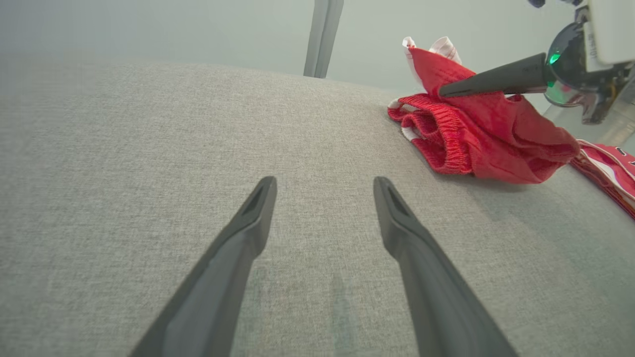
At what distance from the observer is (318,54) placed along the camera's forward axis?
0.680 m

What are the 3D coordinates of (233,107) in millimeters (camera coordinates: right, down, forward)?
(-89, -66, 254)

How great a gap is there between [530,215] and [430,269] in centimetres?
24.4

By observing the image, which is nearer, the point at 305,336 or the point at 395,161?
the point at 305,336

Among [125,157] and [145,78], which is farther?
[145,78]

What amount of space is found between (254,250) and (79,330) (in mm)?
105

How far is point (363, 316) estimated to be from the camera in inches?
5.36

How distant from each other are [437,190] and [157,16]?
68.8 cm

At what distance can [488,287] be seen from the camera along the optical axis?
0.165m

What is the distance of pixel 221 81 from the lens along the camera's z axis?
0.299 meters

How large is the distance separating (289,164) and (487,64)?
895 mm

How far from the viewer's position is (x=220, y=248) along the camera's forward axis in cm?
7.1

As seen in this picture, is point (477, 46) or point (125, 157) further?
point (477, 46)

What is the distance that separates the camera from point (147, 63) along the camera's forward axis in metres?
0.302

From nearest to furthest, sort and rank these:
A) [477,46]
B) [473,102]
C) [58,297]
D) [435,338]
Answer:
1. [435,338]
2. [58,297]
3. [473,102]
4. [477,46]

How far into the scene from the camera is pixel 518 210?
0.228 metres

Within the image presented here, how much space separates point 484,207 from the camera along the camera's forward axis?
0.724 feet

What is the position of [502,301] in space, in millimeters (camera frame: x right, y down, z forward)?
(129, 92, 160)

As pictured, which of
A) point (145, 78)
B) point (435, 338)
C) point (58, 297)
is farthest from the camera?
point (145, 78)

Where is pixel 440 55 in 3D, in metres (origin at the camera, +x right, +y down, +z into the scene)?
(0.122, -0.113, 0.234)

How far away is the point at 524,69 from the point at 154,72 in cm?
37.3

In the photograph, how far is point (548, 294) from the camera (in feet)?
0.563

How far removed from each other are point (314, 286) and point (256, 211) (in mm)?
81
